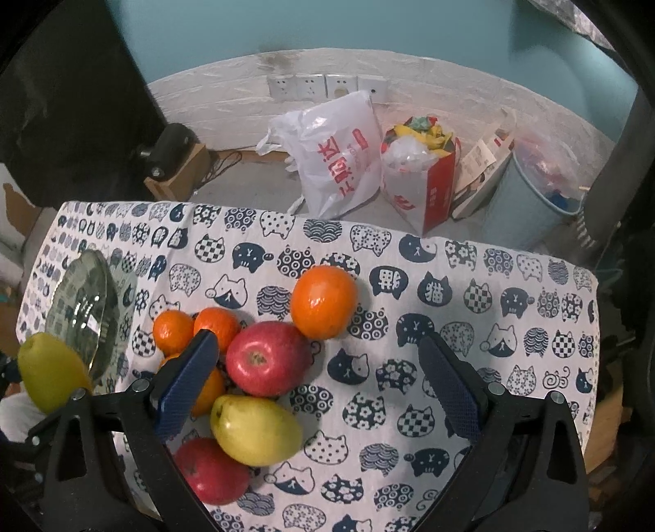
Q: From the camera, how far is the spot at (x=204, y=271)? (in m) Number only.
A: 0.272
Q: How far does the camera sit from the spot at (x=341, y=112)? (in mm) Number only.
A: 548
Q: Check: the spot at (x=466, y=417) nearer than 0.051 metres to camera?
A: no
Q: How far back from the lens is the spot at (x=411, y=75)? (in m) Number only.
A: 0.462
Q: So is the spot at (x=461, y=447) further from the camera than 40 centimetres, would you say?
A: no
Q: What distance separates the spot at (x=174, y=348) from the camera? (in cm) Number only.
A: 20.4
